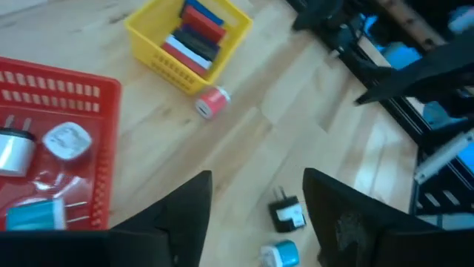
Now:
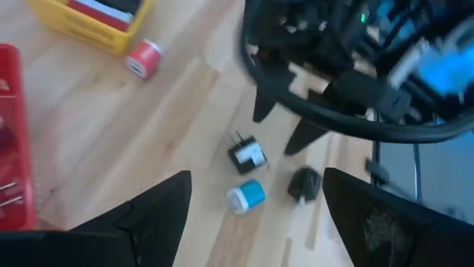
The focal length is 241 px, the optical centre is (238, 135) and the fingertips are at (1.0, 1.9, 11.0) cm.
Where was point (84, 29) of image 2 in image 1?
[169, 68]
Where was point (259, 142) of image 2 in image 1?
[301, 204]
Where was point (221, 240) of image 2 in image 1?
out of view
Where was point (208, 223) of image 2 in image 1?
out of view
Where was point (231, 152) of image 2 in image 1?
[272, 208]
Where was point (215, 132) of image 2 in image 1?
[259, 183]
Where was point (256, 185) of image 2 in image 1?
[292, 246]
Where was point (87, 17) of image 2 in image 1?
[174, 59]
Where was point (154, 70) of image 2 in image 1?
[217, 113]
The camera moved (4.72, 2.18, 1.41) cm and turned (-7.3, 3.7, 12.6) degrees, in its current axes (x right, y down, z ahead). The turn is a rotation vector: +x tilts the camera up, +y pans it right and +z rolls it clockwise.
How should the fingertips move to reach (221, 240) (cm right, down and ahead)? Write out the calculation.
Match in image 1: out of view, so can't triangulate
Estimated depth ~ 27.1 cm
Right of the camera = (x - centre x) * depth / focal length = (221 - 238) * 27.1 / 241 = -1.9 cm
Down from the camera = (y - centre y) * depth / focal length = (240 - 135) * 27.1 / 241 = 11.8 cm
From the fingertips = (right, down, depth) - fingertips = (-1.9, 11.8, 27.1) - (1.0, 1.9, 11.0) = (-2.9, 9.9, 16.1) cm
Would the fingertips close on that exact spot? no
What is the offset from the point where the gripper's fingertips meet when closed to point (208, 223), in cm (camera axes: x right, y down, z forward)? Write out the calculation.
Match in image 1: out of view, so can't triangulate
Estimated depth ~ 27.1 cm
Right of the camera = (x - centre x) * depth / focal length = (208 - 238) * 27.1 / 241 = -3.4 cm
Down from the camera = (y - centre y) * depth / focal length = (223 - 135) * 27.1 / 241 = 9.9 cm
From the fingertips = (right, down, depth) - fingertips = (-3.4, 9.9, 27.1) - (1.0, 1.9, 11.0) = (-4.4, 8.0, 16.1) cm
Would the fingertips close on that exact spot? no
